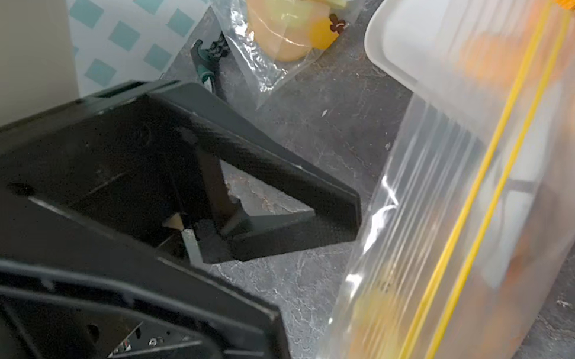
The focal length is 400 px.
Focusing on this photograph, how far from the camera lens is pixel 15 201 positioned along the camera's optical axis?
0.342 ft

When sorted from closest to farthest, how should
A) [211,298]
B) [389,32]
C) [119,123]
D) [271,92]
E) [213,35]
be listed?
[211,298] → [119,123] → [389,32] → [271,92] → [213,35]

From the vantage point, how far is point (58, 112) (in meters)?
0.14

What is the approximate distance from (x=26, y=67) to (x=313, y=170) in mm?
86

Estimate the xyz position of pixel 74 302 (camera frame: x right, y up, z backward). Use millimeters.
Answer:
(-47, -27, -104)

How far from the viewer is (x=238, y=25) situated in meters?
0.39

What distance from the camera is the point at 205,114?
144 millimetres

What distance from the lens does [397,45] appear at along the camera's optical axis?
0.32 meters

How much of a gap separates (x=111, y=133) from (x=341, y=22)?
0.25 meters

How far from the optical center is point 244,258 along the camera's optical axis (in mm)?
159

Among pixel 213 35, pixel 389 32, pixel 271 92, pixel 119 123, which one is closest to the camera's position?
pixel 119 123

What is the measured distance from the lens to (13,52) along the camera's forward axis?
5.16 inches

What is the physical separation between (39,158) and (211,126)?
4.5cm

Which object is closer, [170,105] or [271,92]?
[170,105]

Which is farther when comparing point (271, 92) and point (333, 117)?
point (271, 92)

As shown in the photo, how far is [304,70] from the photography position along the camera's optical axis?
0.40m

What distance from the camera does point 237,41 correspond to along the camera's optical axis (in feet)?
1.31

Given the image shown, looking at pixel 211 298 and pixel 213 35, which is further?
pixel 213 35

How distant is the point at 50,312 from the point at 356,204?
85mm

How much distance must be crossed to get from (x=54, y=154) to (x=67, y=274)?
0.04m

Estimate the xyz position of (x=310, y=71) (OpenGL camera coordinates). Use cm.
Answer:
(2.6, 9.6, -38.8)

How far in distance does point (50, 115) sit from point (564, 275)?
0.23 metres

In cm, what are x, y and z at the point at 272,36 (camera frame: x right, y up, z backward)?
(-0.8, 11.3, -35.5)
